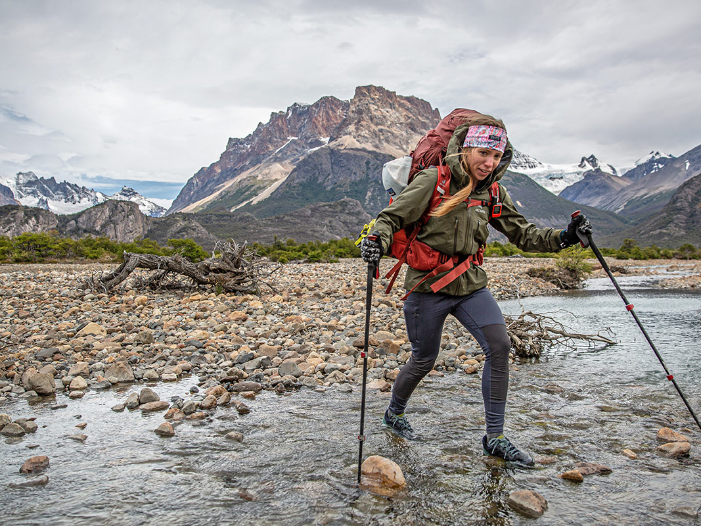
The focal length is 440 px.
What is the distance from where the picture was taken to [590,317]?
1289 cm

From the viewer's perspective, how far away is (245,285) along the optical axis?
12.6 meters

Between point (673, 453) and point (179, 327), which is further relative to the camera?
point (179, 327)

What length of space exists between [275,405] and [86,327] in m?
4.94

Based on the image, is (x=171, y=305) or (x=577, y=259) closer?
(x=171, y=305)

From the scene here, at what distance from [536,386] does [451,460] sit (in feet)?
9.48

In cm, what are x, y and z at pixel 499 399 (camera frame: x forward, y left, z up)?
(385, -129, -118)

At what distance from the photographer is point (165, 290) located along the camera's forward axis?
1241 cm

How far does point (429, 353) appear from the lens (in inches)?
161

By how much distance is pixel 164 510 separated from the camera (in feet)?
9.38

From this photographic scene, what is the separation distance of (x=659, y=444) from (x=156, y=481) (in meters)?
4.30

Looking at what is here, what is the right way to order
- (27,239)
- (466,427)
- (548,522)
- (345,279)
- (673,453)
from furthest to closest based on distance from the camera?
(27,239)
(345,279)
(466,427)
(673,453)
(548,522)

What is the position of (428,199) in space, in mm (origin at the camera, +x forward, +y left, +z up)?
(3839, -678, 551)

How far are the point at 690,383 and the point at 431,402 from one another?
3.83m

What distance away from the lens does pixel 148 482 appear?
323 centimetres

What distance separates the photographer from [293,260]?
34199 millimetres

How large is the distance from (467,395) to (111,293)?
33.0 ft

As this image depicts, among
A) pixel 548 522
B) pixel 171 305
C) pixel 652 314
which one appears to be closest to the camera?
pixel 548 522

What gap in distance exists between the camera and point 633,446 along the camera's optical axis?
4.01 meters

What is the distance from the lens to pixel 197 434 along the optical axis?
13.6 ft

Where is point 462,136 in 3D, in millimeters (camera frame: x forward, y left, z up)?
(3937, -998, 1125)

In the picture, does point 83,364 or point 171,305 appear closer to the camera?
point 83,364

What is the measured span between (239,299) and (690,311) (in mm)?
13652
